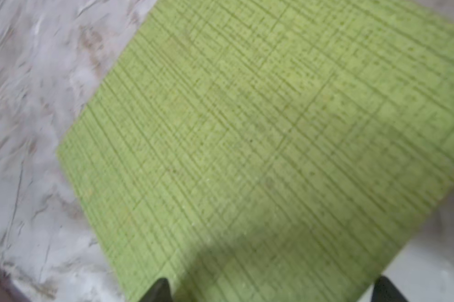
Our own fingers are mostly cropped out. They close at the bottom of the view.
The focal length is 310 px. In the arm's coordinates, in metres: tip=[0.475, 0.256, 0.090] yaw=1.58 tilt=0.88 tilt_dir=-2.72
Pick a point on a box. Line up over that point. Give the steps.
Box: at (291, 111)
Going straight down, the gripper lands at: (269, 293)
Error right in the image ≈ 0.013 m
Error up in the image ≈ 0.049 m
Image right, in the arm's axes = (cos(yaw), sin(yaw)) = (cos(1.58), sin(1.58)) = (-0.009, 1.000)
Image up, in the arm's axes = (-sin(yaw), cos(yaw)) = (-1.000, -0.009)
Move = error right × image right + error up × image up = 0.013 × (-0.009, 1.000) + 0.049 × (-1.000, -0.009) = (-0.049, 0.013) m
New position = tip + move = (0.475, 0.256) + (-0.049, 0.013) = (0.426, 0.269) m
Distance to move = √((-0.049)² + 0.013²) = 0.051 m
Lined up before moving (within 0.02 m)? 0.051 ≥ 0.02, so no
